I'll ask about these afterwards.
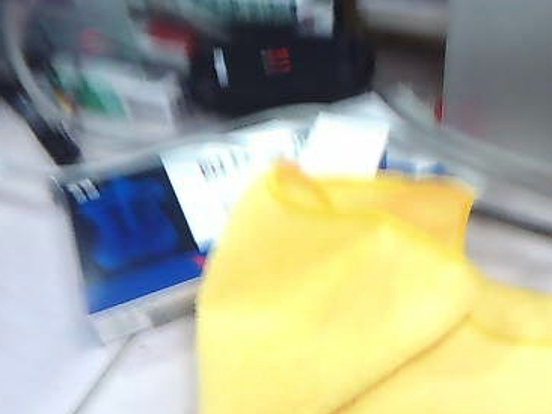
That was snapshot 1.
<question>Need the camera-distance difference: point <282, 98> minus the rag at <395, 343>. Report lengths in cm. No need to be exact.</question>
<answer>13</answer>
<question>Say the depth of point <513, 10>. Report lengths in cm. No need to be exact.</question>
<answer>32</answer>
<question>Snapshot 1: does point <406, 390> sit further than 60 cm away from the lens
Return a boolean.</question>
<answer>false</answer>
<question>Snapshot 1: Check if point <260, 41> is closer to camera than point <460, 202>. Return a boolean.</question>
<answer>false</answer>
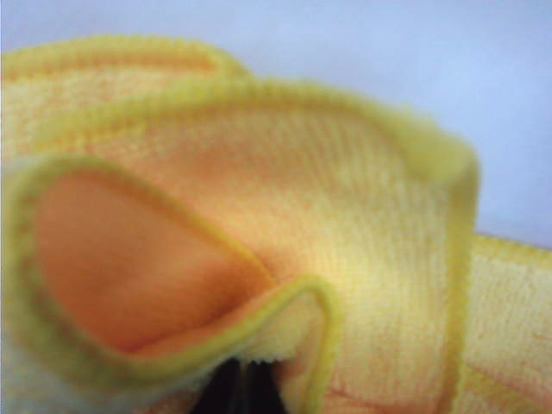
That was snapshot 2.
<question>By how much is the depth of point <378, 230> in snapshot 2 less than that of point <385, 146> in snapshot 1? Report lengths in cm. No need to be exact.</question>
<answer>25</answer>
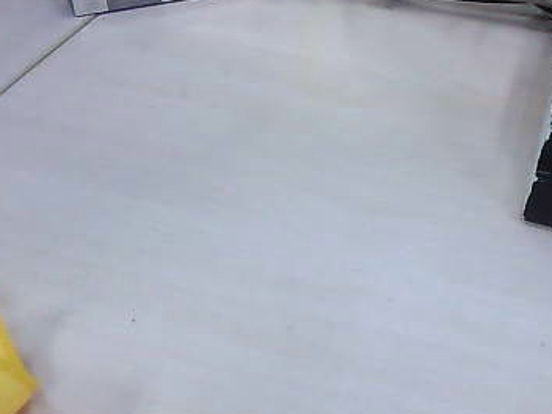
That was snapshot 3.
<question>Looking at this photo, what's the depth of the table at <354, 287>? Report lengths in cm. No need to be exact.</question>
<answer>34</answer>
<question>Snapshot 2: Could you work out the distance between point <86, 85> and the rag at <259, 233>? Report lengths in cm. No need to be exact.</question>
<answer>6</answer>
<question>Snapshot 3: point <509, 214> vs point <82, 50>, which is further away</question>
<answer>point <82, 50></answer>
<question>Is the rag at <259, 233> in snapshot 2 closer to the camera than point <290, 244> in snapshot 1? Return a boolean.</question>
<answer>true</answer>
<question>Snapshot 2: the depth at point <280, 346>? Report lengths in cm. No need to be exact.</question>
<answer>9</answer>
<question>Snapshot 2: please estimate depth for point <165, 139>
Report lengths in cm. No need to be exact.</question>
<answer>9</answer>
